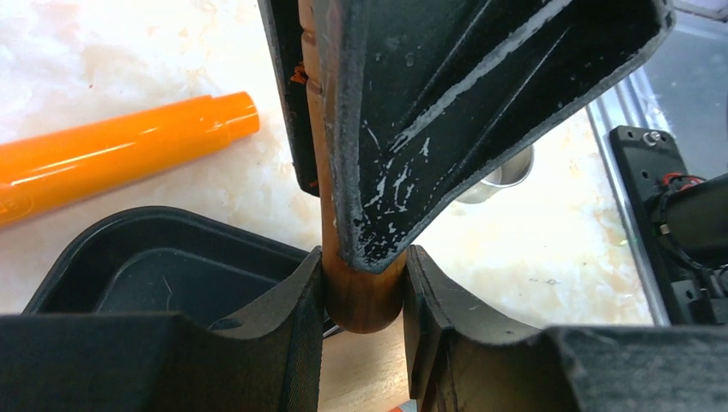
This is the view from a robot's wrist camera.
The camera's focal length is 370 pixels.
the point at 483,138 or the point at 9,245 nearer to camera -> The point at 483,138, it seems.
Quick one: the point at 555,69 or the point at 696,192, which is farther out from the camera? -> The point at 696,192.
Estimate the distance between the camera and the point at 705,38. In centimeters, please. -> Estimated at 45 cm.
How far back from the lens is the point at 694,169? In centimeters, please. -> The point at 694,169 sits about 35 cm away.
